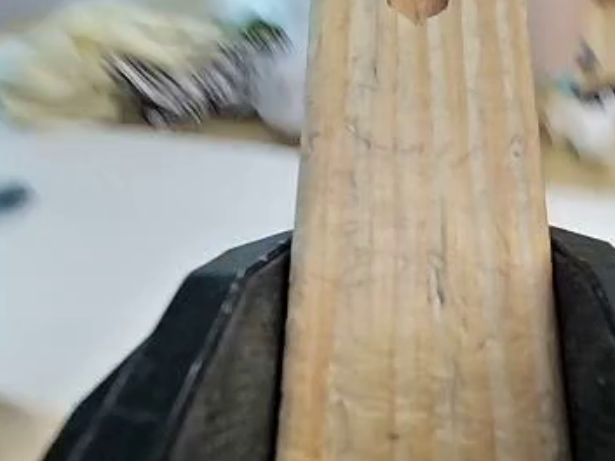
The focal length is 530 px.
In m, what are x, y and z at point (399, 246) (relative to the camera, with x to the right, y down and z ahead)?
(0.014, 0.002, 0.080)

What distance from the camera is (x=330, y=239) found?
0.082m

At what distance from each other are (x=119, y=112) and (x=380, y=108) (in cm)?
55.3

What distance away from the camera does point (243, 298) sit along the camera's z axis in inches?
2.81

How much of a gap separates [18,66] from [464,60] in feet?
1.878

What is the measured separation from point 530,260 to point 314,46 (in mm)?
55

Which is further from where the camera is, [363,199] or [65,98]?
[65,98]

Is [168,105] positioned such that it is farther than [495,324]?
Yes

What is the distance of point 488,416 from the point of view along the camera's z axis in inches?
2.73

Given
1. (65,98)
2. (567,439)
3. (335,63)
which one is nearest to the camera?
(567,439)

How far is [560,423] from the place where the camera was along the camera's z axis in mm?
68

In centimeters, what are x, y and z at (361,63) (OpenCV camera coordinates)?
(1.0, -3.0, 9.4)

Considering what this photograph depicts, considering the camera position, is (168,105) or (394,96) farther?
(168,105)

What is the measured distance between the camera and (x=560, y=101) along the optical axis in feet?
1.505

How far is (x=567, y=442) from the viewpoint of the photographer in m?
0.067

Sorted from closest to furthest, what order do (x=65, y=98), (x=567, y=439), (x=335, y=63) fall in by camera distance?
1. (x=567, y=439)
2. (x=335, y=63)
3. (x=65, y=98)

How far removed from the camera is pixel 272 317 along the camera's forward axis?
79 millimetres

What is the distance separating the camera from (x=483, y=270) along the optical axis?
0.076 m

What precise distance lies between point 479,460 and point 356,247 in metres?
0.035

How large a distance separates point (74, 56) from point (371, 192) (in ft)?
1.830

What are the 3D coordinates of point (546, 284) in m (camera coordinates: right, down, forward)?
(0.036, 0.008, 0.075)

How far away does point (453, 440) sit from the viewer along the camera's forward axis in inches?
2.73

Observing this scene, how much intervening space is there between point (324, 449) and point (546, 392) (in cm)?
3.1
